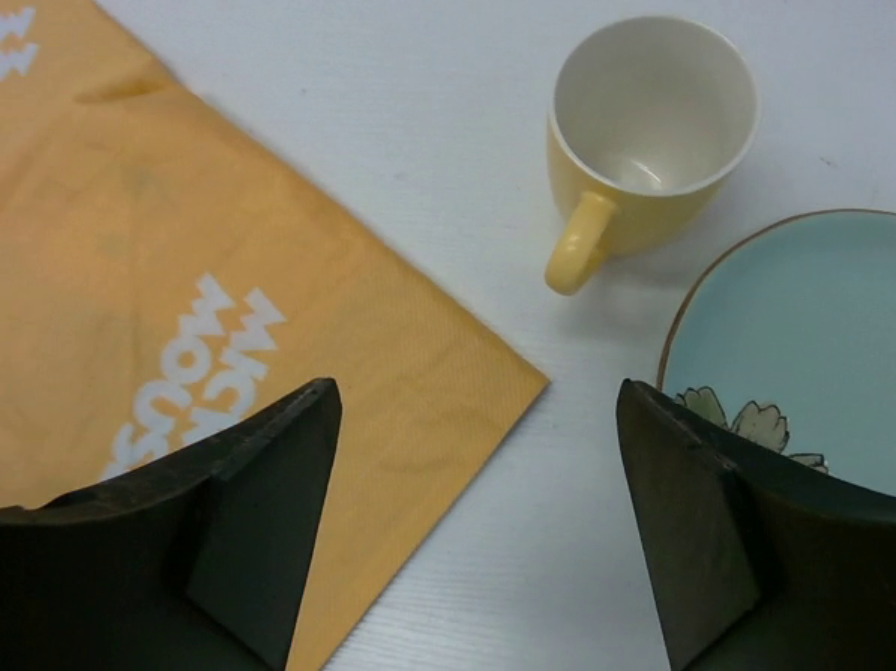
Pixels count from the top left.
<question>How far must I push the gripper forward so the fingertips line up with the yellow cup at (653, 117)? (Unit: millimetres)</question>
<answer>around 155 mm</answer>
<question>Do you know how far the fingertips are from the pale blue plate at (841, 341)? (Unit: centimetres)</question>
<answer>around 22.4 cm</answer>
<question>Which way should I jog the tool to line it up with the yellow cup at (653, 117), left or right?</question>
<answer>right</answer>
